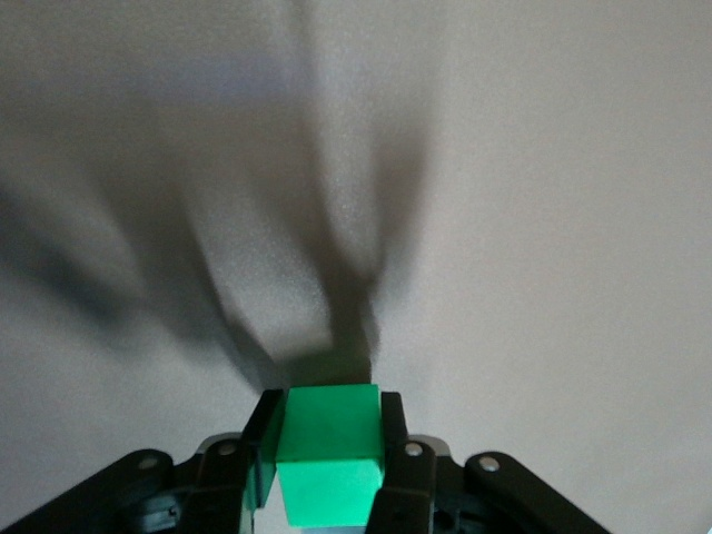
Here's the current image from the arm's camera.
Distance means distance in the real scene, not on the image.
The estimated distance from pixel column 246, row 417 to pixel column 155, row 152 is 10.9 cm.
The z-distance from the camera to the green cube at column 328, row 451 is 12.7 cm.
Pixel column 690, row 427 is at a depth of 24.8 cm.
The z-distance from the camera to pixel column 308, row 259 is 13.8 cm.
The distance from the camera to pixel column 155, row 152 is 11.2 cm.
